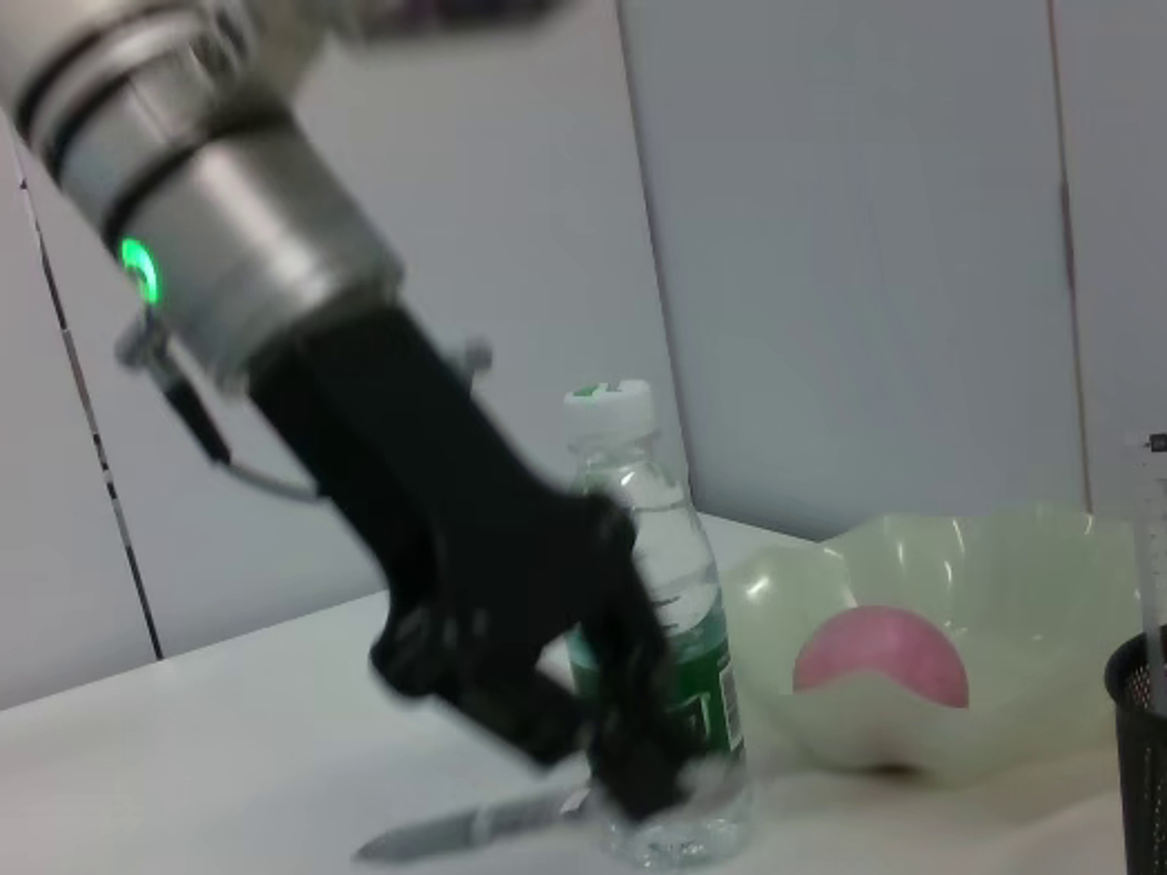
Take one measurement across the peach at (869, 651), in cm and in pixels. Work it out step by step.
True span ≈ 5.9 cm
Endpoints: (807, 645), (960, 660)
Span in pixels = √((960 - 807)² + (660 - 645)²) = 154 px
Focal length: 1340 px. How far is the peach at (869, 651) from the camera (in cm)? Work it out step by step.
Depth = focal length × true span / span in pixels = 1340 × 5.9 / 154 = 51.3 cm
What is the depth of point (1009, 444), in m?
0.70
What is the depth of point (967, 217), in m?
0.68
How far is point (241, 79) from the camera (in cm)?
34.8
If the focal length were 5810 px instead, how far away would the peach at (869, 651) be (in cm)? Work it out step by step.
Depth = focal length × true span / span in pixels = 5810 × 5.9 / 154 = 222.6 cm
